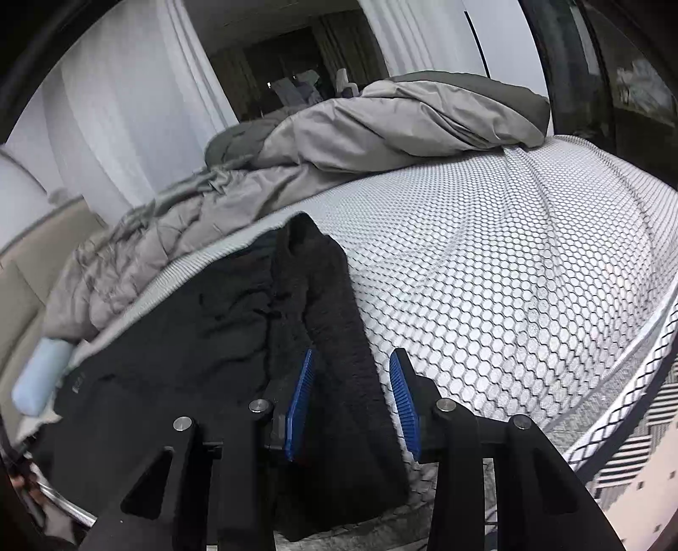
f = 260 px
Q: What's the camera depth reading for the surface at <504, 265>?
a) 9.6 cm
b) 20.0 cm
A: b) 20.0 cm
Q: please estimate depth for the surface at <290, 117>
a) 40.1 cm
b) 56.9 cm
c) 80.7 cm
A: b) 56.9 cm
Q: the depth at the surface at <191, 100>?
a) 61.0 cm
b) 124.5 cm
A: b) 124.5 cm
Q: Camera distance of the surface at <340, 236>?
a) 58.3 cm
b) 36.7 cm
A: b) 36.7 cm
Q: How far is the surface at <418, 176> from where the picture was taken?
a) 44.4 cm
b) 26.6 cm
A: a) 44.4 cm
Q: From the camera, how far is the surface at <142, 176>?
a) 146.4 cm
b) 103.2 cm
A: a) 146.4 cm
